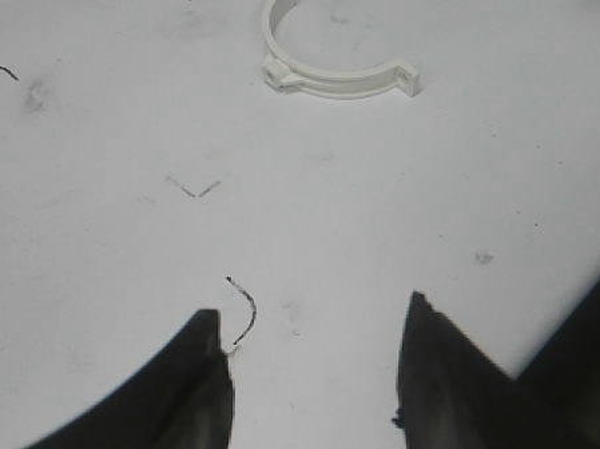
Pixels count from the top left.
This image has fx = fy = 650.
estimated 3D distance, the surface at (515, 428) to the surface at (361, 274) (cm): 30.0
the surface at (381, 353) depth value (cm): 35.3
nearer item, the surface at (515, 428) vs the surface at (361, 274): surface at (515, 428)
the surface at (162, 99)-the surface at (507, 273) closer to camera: surface at (507, 273)
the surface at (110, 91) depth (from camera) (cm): 46.8
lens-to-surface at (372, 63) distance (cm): 47.4
